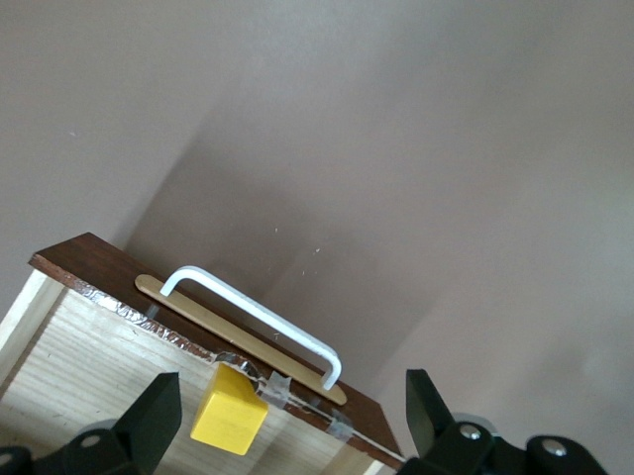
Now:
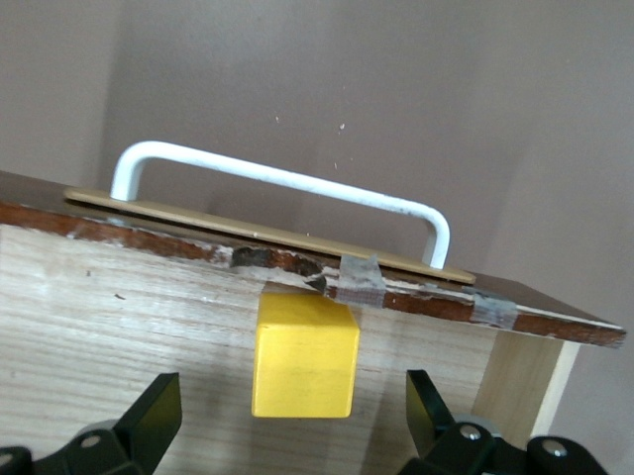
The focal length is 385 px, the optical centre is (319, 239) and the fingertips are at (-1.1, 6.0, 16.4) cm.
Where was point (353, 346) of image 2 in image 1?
[260, 419]
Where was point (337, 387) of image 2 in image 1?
[243, 437]
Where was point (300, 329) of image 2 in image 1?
[235, 400]
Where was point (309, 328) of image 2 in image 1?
[240, 401]
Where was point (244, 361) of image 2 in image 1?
[194, 395]
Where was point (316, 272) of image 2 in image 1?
[256, 377]
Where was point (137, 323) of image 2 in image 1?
[139, 351]
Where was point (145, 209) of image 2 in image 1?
[173, 306]
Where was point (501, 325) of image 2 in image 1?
[341, 439]
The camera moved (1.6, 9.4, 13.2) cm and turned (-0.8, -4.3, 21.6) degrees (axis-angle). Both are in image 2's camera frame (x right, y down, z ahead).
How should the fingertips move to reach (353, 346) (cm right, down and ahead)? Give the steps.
Same point in image 1: (260, 419)
Lens distortion: small
Corrected for the turn = (260, 419) rotated by (0.8, 4.3, -21.6) degrees = (357, 416)
Parallax in y = 416 - 346 = 70 px
Pixels from centre = 416 - 239 = 177 px
Depth = (focal length * move down - pixels from centre * move ahead) / parallax = (385 * 9.4 - 177 * 13.2) / 70 = (3619 - 2336.4) / 70 = 1282.6 / 70 = 18.3 cm
Right of the camera = (x - centre x) * depth / focal length = (353 - 319) * 18.3 / 385 = 1.6 cm
Down from the camera = (y - centre y) * depth / focal length = (346 - 239) * 18.3 / 385 = 5.1 cm
Offset = (right, down, depth) - fingertips = (1.6, 5.1, 18.3) - (-1.1, 6.0, 16.4) = (2.7, -0.9, 1.9) cm
If I closed now, would that point be between the fingertips? no
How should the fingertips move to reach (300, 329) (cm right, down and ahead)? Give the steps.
Same point in image 1: (235, 400)
Lens distortion: small
Corrected for the turn = (235, 400) rotated by (0.8, 4.3, -21.6) degrees = (327, 407)
Parallax in y = 407 - 329 = 78 px
Pixels from centre = 407 - 239 = 168 px
Depth = (focal length * move down - pixels from centre * move ahead) / parallax = (385 * 9.4 - 168 * 13.2) / 78 = (3619 - 2217.6) / 78 = 1401.4 / 78 = 18.0 cm
Right of the camera = (x - centre x) * depth / focal length = (300 - 319) * 18.0 / 385 = -0.9 cm
Down from the camera = (y - centre y) * depth / focal length = (329 - 239) * 18.0 / 385 = 4.2 cm
Offset = (right, down, depth) - fingertips = (-0.9, 4.2, 18.0) - (-1.1, 6.0, 16.4) = (0.2, -1.8, 1.6) cm
If I closed now, would that point be between the fingertips? no
